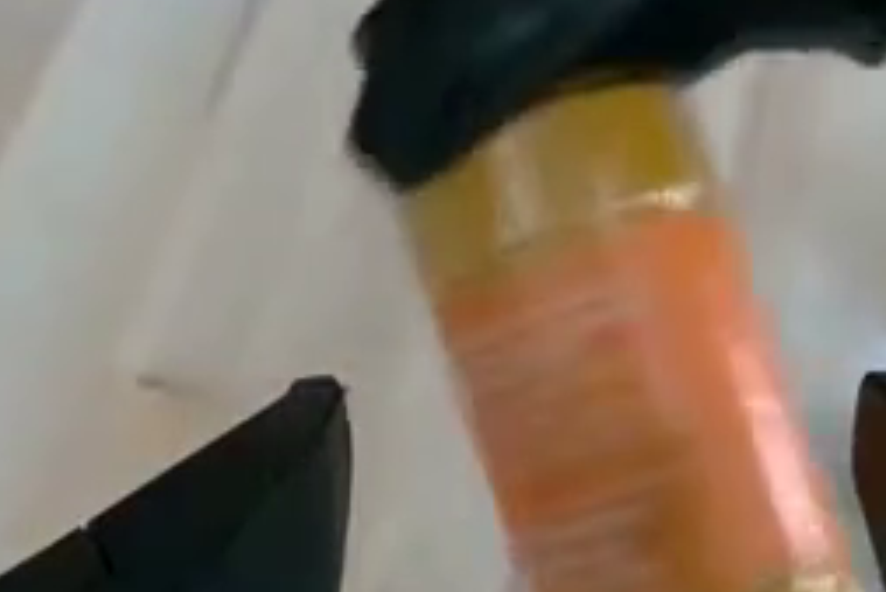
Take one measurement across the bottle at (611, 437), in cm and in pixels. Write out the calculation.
Physical size ≈ 4.3 cm
Edges: (491, 482), (777, 376)
Size in pixels = √((777 - 491)² + (482 - 376)²) = 305 px
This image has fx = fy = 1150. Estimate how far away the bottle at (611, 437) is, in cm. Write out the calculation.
Distance from the camera = focal length × physical size / size in pixels = 1150 × 4.3 / 305 = 16.2 cm
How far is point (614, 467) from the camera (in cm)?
15.5
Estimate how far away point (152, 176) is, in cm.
32.2
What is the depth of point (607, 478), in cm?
15.5
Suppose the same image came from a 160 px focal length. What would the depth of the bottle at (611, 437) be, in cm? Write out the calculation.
Distance from the camera = focal length × physical size / size in pixels = 160 × 4.3 / 305 = 2.3 cm
